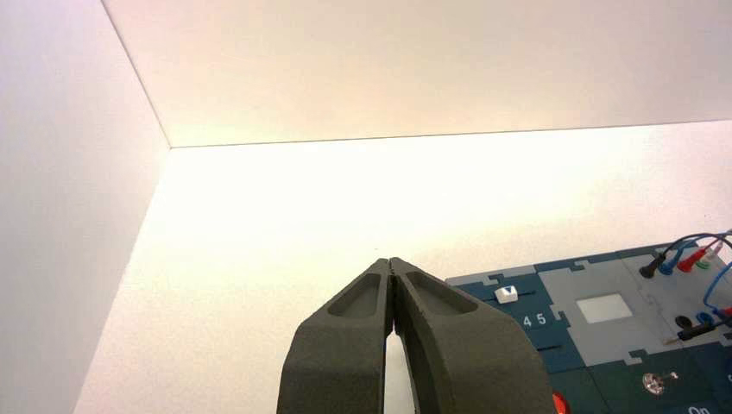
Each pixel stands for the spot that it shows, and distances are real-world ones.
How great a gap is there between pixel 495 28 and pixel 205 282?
0.458 m

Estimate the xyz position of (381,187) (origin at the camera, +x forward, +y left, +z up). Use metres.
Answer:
(0.504, -0.023, 0.028)

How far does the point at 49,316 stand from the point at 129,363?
0.271 feet

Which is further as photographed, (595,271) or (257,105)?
(257,105)

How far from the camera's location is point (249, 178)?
519 millimetres

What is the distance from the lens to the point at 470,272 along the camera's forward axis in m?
0.419

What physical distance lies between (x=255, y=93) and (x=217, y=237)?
19.9 cm

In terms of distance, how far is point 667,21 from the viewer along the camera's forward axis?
46.7 cm

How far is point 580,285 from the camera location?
1.273 feet

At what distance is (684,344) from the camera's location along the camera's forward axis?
0.347 metres

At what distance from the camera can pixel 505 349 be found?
73 millimetres

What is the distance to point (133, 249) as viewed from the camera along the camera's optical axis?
0.444 m

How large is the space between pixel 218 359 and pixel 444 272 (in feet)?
0.817

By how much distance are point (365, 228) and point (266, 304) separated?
0.478 ft

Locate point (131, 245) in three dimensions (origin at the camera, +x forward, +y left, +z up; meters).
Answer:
(0.444, 0.279, -0.044)

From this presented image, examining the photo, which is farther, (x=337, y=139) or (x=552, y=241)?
(x=337, y=139)

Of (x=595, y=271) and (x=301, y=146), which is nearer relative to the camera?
(x=595, y=271)

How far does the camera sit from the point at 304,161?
53.8 centimetres

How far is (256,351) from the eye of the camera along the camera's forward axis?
1.200ft

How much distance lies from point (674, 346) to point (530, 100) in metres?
0.348

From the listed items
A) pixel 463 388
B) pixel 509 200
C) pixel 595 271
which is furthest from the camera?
pixel 509 200

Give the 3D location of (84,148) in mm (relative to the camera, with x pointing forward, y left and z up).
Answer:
(373, 283, 60)

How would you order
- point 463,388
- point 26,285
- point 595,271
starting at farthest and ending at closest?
1. point 595,271
2. point 26,285
3. point 463,388
